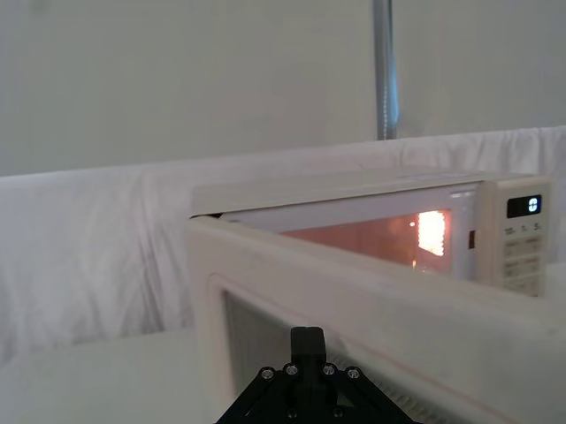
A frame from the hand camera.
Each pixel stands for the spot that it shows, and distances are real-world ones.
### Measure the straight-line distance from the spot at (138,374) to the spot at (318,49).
around 848 mm

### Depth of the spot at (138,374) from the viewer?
around 516 mm

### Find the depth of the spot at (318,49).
around 928 mm

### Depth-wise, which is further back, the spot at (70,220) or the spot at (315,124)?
the spot at (315,124)

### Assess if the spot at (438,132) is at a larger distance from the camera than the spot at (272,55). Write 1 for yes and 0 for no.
1

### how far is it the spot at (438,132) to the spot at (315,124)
around 386 mm

